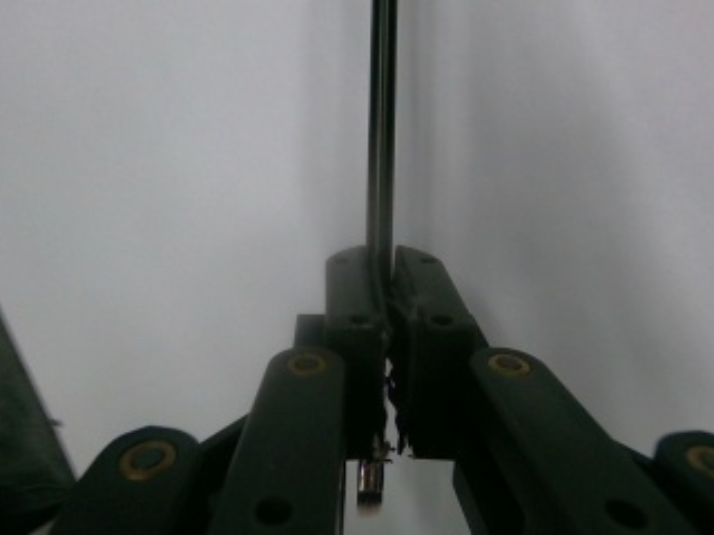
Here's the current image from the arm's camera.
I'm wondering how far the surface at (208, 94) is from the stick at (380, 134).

62 mm

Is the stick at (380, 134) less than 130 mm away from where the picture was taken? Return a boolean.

true

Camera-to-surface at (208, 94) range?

132 mm

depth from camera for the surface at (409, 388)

80 mm

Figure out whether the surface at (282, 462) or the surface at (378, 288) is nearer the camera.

the surface at (282, 462)

